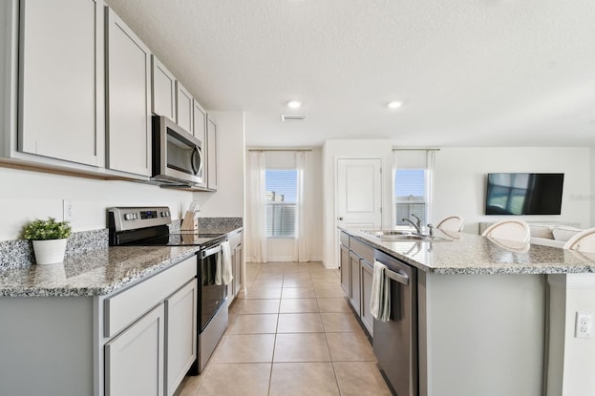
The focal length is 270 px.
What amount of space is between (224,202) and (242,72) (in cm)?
156

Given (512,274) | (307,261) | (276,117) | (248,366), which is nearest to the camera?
(512,274)

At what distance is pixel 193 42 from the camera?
1.94 meters

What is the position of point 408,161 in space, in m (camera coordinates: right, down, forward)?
(2.28, -0.75, 5.57)

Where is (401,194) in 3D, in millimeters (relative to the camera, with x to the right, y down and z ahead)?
(2150, -80, 5605)

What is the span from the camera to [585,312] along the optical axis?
117 cm

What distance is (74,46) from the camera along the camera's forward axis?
1196 millimetres

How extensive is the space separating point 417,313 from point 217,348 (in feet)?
5.28

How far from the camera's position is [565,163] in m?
5.65

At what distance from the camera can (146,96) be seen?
1.77m

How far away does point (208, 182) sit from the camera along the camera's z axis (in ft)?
9.78

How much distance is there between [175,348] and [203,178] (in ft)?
5.71

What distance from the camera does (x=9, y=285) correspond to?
0.93m

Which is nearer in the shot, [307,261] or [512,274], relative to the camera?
[512,274]

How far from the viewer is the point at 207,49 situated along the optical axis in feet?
6.65

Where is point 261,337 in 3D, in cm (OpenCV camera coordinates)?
(-31, 119, 233)

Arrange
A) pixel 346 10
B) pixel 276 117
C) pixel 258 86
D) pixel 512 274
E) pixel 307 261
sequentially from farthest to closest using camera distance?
pixel 307 261
pixel 276 117
pixel 258 86
pixel 346 10
pixel 512 274

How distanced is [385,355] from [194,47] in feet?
8.18

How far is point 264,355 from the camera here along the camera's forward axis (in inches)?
80.8

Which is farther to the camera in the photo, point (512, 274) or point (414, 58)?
point (414, 58)

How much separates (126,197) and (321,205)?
3.89 meters

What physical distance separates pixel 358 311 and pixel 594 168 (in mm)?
6550

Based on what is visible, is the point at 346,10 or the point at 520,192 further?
the point at 520,192
